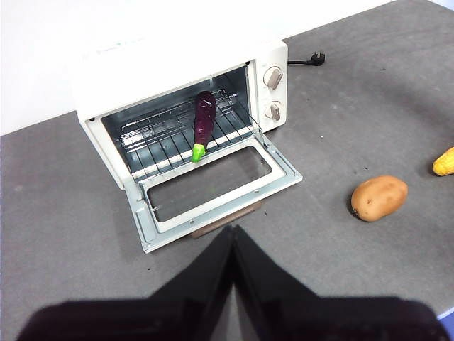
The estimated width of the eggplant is 3.5cm.
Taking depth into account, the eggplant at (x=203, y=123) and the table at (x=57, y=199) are 34.4cm apart.
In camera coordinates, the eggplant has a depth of 57.8cm.
